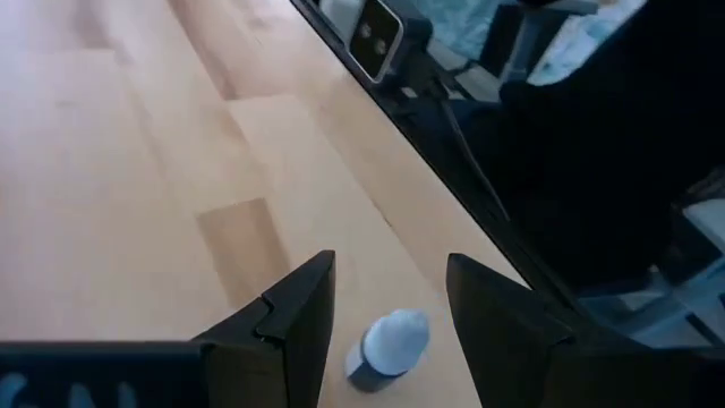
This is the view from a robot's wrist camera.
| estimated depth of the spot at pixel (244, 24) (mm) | 269 |
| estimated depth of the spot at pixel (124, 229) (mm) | 147 |
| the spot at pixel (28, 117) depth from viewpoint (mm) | 168 |
